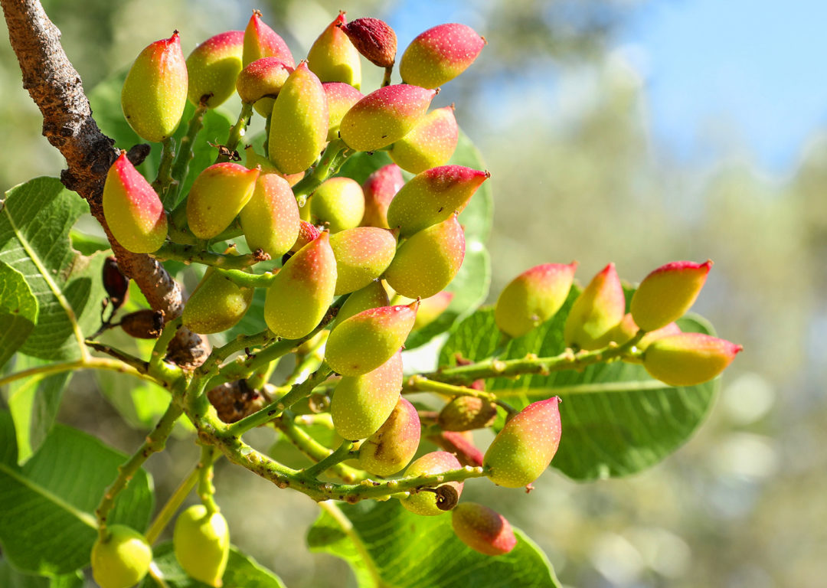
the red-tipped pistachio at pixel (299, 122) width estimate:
0.011 meters
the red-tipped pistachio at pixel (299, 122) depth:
0.232 meters
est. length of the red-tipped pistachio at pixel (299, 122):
0.022 meters
